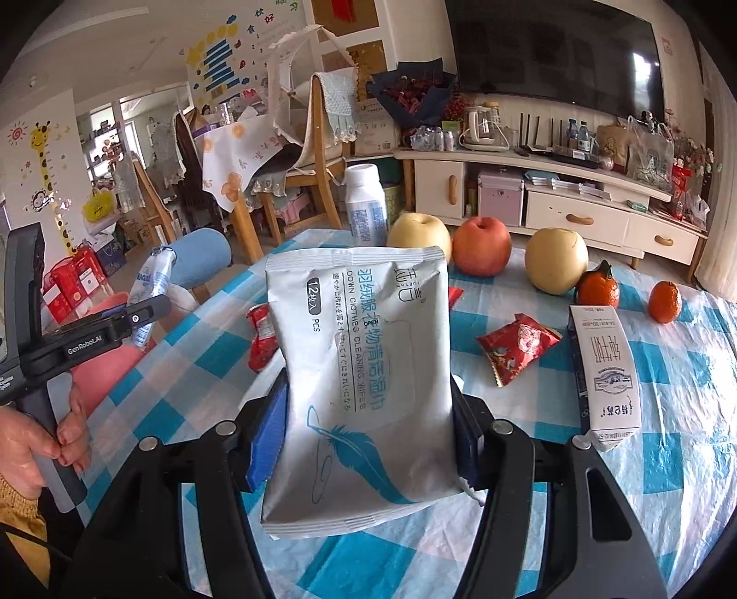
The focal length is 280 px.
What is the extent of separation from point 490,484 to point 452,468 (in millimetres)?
22

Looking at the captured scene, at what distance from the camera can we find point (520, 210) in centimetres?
109.8

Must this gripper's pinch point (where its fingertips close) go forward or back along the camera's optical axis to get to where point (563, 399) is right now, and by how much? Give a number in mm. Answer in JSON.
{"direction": "forward", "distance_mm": 50}

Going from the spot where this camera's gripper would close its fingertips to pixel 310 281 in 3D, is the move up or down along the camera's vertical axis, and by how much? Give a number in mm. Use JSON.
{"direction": "up", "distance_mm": 44}

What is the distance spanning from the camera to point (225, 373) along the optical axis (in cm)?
25.7

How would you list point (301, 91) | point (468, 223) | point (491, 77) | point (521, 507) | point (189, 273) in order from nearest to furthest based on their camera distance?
1. point (521, 507)
2. point (468, 223)
3. point (189, 273)
4. point (491, 77)
5. point (301, 91)

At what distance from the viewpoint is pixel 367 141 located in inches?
54.73

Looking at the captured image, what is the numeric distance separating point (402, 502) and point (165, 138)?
1.666m

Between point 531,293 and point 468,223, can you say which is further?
point 468,223

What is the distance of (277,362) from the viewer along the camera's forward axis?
0.644 feet

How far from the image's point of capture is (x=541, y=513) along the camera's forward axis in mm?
116

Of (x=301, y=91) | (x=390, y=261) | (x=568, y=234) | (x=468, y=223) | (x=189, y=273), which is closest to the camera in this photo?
(x=390, y=261)

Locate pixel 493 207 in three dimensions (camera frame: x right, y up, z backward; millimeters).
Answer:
(591, 428, -1151)

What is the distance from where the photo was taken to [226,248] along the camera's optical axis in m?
0.719

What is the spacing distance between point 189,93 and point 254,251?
415.1 cm

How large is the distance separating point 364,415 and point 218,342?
264 mm

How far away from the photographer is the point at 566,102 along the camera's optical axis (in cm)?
87.5

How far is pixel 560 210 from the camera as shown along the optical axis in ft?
3.330

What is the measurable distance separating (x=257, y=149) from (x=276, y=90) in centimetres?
32.1

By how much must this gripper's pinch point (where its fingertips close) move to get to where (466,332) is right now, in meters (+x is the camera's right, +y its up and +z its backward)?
(0.099, 0.006, -0.133)

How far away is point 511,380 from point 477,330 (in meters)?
0.068

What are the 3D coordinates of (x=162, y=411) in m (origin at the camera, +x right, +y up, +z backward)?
(-0.208, -0.114, -0.220)

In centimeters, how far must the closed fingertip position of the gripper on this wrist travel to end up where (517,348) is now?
15.1

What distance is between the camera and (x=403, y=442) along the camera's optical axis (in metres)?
0.091

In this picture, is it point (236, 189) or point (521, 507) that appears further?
point (236, 189)

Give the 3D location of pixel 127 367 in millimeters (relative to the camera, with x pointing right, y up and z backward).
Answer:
(-318, -89, -272)
